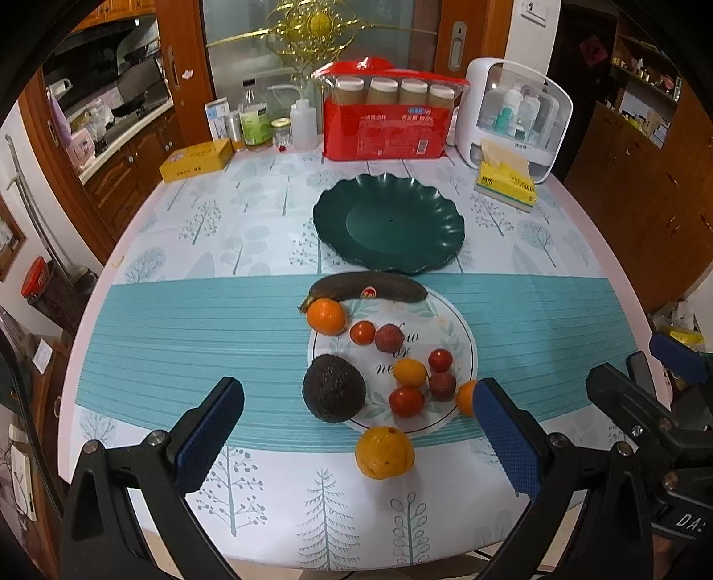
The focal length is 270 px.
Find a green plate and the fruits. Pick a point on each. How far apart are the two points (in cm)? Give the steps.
Green plate: pixel (388, 223), depth ≈ 42.7 cm
Fruits: pixel (408, 373), depth ≈ 27.5 cm
Difference across the image ≈ 20.0 cm
Depth difference = 42.7 − 27.5 = 15.2 cm
Straight-line distance = √(difference across the image² + depth difference²) = √(20.0² + 15.2²) = 25.1 cm
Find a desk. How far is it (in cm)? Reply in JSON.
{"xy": [178, 339], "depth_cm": 31.2}
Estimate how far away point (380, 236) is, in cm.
41.1
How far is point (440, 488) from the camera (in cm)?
22.8
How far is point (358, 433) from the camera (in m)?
0.263
